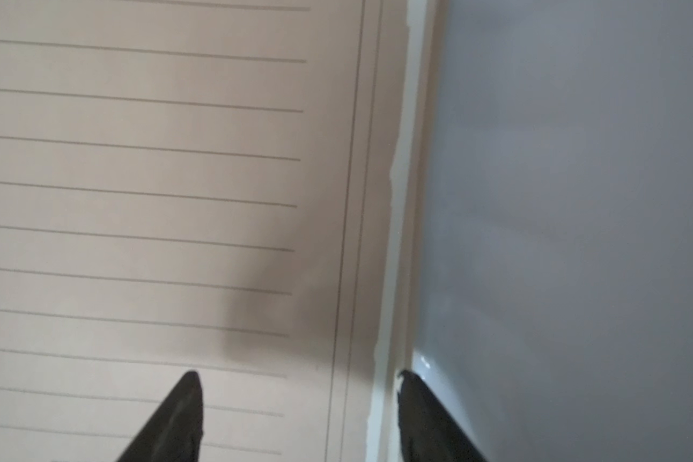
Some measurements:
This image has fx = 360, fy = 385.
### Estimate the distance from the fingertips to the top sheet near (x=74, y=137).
That's about 0.087 metres.

